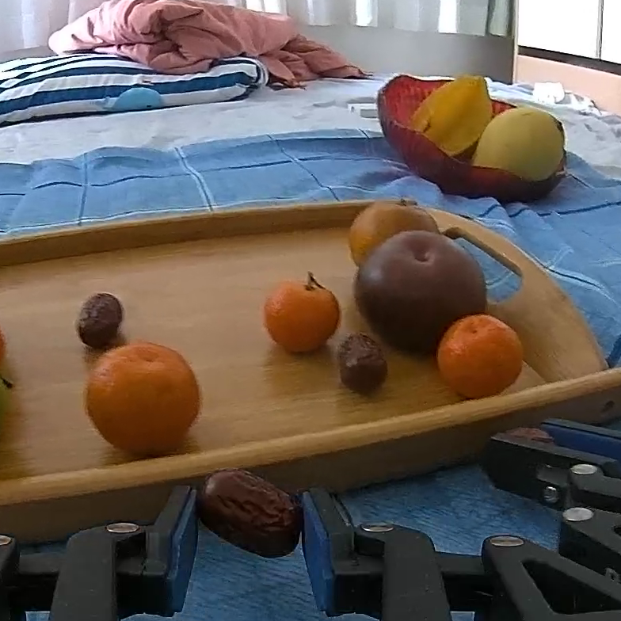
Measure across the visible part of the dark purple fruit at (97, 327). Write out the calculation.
Actual size ≈ 2.8 cm
Opposite edges: (91, 347), (108, 293)
Size in pixels = √((108 − 91)² + (347 − 293)²) = 57 px
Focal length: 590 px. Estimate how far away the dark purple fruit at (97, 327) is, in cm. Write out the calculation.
Depth = focal length × actual size ÷ size in pixels = 590 × 2.8 ÷ 57 = 29.0 cm
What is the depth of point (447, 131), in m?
0.561
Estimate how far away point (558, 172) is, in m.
0.527
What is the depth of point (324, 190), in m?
0.516
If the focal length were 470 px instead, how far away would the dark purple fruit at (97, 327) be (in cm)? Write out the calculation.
Depth = focal length × actual size ÷ size in pixels = 470 × 2.8 ÷ 57 = 23.1 cm
